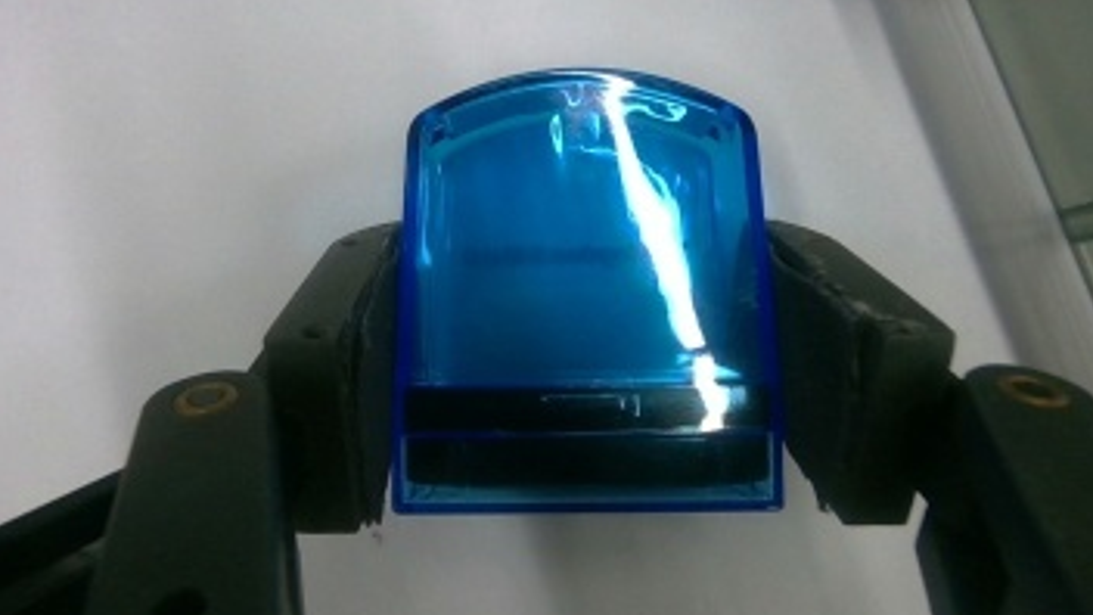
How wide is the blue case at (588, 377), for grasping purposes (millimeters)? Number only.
45

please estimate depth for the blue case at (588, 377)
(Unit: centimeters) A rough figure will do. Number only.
8

